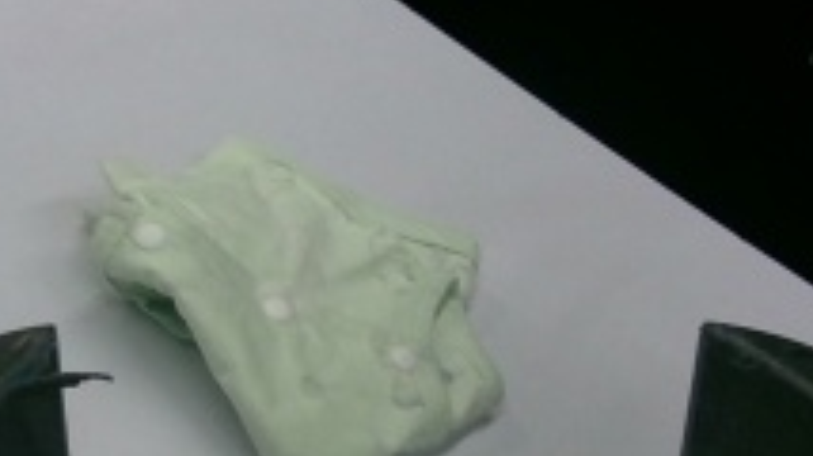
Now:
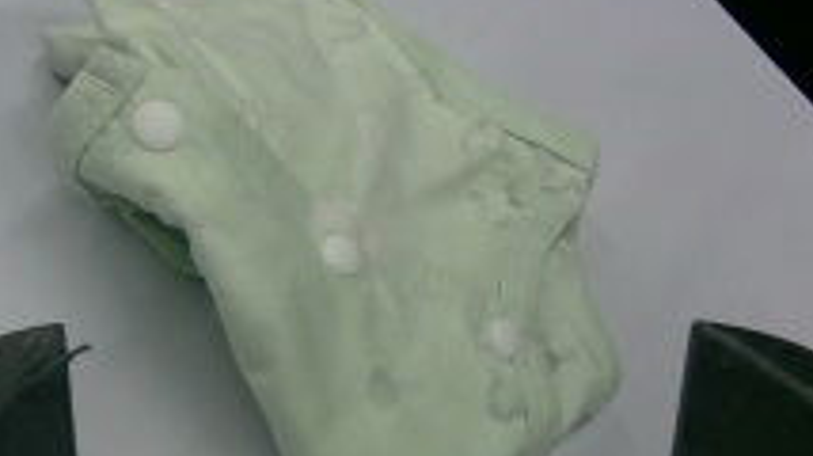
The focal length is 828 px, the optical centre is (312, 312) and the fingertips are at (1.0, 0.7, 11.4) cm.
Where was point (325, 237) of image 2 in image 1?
[265, 299]
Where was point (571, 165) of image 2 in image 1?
[457, 254]
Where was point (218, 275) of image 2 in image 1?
[193, 316]
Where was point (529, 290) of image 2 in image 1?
[423, 330]
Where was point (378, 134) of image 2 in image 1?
[302, 241]
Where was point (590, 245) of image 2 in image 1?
[487, 309]
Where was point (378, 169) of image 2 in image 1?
[303, 259]
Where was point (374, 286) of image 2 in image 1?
[302, 328]
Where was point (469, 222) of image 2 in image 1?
[375, 291]
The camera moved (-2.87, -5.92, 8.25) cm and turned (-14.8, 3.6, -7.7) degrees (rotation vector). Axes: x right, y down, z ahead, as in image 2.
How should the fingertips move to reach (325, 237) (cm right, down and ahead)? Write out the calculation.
In image 1: (265, 299)
Lens distortion: small
Corrected for the turn = (265, 299) rotated by (14.8, -3.6, 7.7) degrees = (227, 69)
Shift in y = 69 − 237 = -168 px
Pixels from centre = 69 − 312 = -243 px
Depth = (focal length × move down − pixels from centre × move ahead) ÷ shift = (828 × (-5.92) − (-243) × 8.25) ÷ (-168) = (-4901.76 − (-2004.75)) ÷ (-168) = -2897.01 ÷ (-168) = 17.2 cm
Right of the camera = (x − centre x) × depth ÷ focal length = (325 − 312) × 17.2 ÷ 828 = 0.3 cm
Down from the camera = (y − centre y) × depth ÷ focal length = (237 − 312) × 17.2 ÷ 828 = -1.6 cm
Offset = (right, down, depth) − fingertips = (0.3, -1.6, 17.2) − (1.0, 0.7, 11.4) = (-0.7, -2.3, 5.8) cm
Between the fingers? no
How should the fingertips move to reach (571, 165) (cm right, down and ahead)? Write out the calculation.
In image 1: (457, 254)
Lens distortion: small
Corrected for the turn = (457, 254) rotated by (14.8, -3.6, 7.7) degrees = (431, 50)
Shift in x = 431 − 571 = -140 px
Pixels from centre = 431 − 312 = 119 px
Depth = (focal length × move right − pixels from centre × move ahead) ÷ shift = (828 × (-2.87) − 119 × 8.25) ÷ (-140) = (-2376.36 − 981.75) ÷ (-140) = -3358.11 ÷ (-140) = 24.0 cm
Right of the camera = (x − centre x) × depth ÷ focal length = (571 − 312) × 24.0 ÷ 828 = 7.5 cm
Down from the camera = (y − centre y) × depth ÷ focal length = (165 − 312) × 24.0 ÷ 828 = -4.3 cm
Offset = (right, down, depth) − fingertips = (7.5, -4.3, 24.0) − (1.0, 0.7, 11.4) = (6.5, -5.0, 12.6) cm
Between the fingers? no
